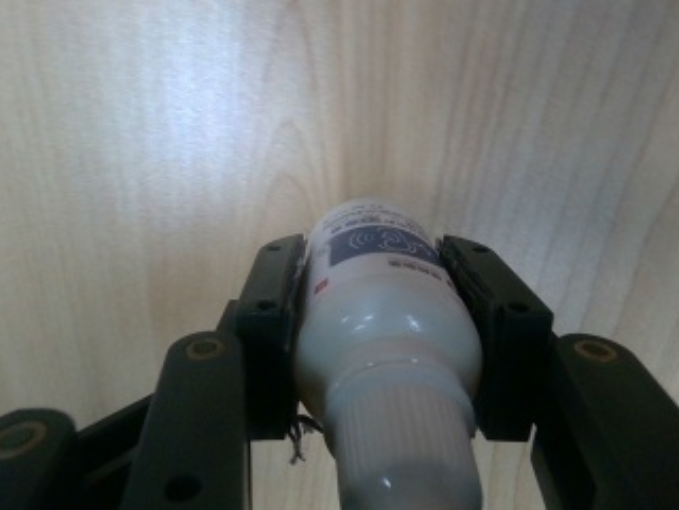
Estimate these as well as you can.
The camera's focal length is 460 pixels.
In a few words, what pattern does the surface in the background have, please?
Pale wood grain
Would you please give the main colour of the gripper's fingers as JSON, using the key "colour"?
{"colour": "black"}
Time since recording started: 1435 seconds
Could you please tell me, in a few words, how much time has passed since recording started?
1435 seconds
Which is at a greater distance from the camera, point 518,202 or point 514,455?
point 514,455
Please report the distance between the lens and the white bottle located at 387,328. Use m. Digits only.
0.073
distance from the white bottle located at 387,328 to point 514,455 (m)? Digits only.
0.142
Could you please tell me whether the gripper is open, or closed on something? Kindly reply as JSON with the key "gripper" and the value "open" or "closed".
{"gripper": "closed"}
